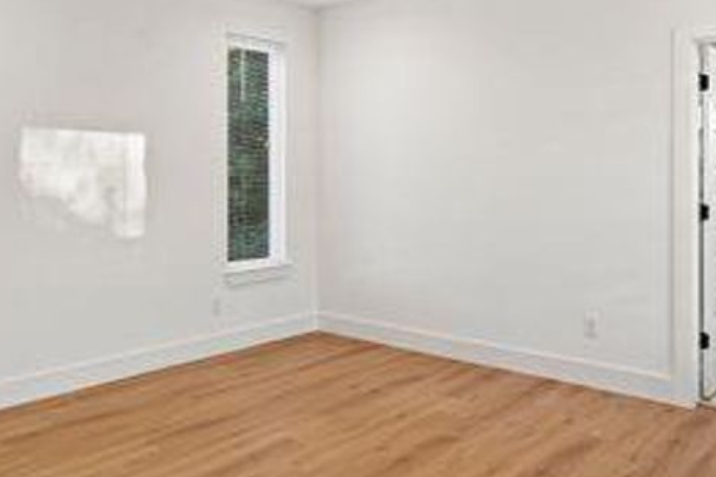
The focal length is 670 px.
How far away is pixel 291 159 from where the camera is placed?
5.73 m

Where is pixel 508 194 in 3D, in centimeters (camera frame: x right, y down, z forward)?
(106, -32, 472)

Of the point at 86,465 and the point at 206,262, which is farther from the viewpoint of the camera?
the point at 206,262

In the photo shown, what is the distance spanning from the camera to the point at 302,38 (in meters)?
5.72

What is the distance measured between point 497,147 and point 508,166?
16 centimetres

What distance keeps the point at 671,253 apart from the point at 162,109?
11.4 ft

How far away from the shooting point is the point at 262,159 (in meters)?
5.61

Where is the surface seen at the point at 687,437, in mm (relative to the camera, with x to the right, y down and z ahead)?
(1699, 1011, 3566)

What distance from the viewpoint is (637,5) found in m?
4.02

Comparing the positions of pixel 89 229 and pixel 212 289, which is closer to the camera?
pixel 89 229

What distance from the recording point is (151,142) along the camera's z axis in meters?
4.69

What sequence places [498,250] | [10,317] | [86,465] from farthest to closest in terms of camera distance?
[498,250] > [10,317] > [86,465]

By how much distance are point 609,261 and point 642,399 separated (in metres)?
0.84

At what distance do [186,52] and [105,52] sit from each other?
64cm

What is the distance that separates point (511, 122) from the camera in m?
4.67

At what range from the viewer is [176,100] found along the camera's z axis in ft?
15.8

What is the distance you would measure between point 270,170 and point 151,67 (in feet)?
4.60

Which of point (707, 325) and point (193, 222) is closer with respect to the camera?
point (707, 325)

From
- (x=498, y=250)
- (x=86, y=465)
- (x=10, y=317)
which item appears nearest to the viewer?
(x=86, y=465)

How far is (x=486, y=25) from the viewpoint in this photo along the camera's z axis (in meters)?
4.73

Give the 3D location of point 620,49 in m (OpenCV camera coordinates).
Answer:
(1.64, -1.19, 4.12)

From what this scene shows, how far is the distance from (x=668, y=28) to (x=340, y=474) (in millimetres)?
3105

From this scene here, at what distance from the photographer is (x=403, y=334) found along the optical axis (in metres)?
5.40
